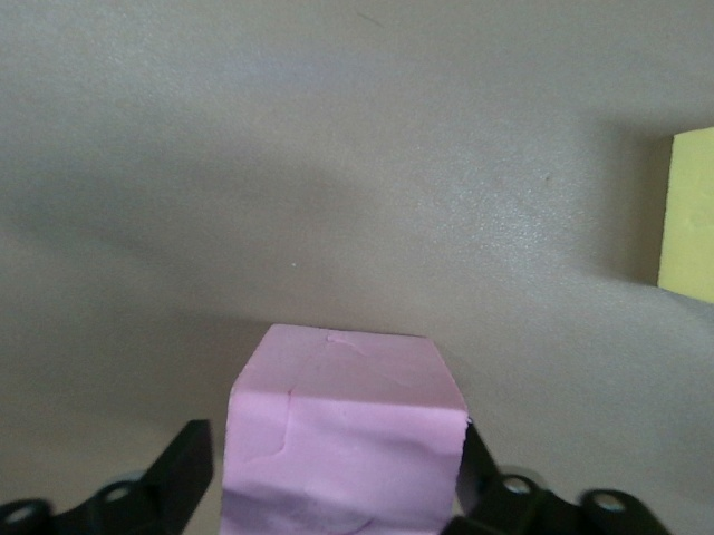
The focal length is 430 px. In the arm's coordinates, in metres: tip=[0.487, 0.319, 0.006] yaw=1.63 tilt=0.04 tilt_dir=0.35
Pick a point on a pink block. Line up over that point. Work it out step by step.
Pink block: at (343, 440)
Going straight down, the gripper lands at: (331, 426)
Offset right in the image ~ 0.006 m
Offset up in the image ~ 0.026 m, after correcting for the viewing angle (in raw pixels, the point is below the landing spot)
Image right, in the arm's axes = (cos(yaw), sin(yaw)) = (cos(1.63), sin(1.63)) = (-0.059, 0.998)
Image up, in the arm's axes = (-sin(yaw), cos(yaw)) = (-0.998, -0.059)
Move = offset right * image right + offset up * image up = 0.006 * (-0.059, 0.998) + 0.026 * (-0.998, -0.059) = (-0.026, 0.004) m
Target = tip + move = (0.487, 0.319) + (-0.026, 0.004) = (0.461, 0.323) m
Length of the move = sqrt((-0.026)**2 + 0.004**2) = 0.026 m
Lined up before the move (within 0.02 m)? 0.026 >= 0.02, so no
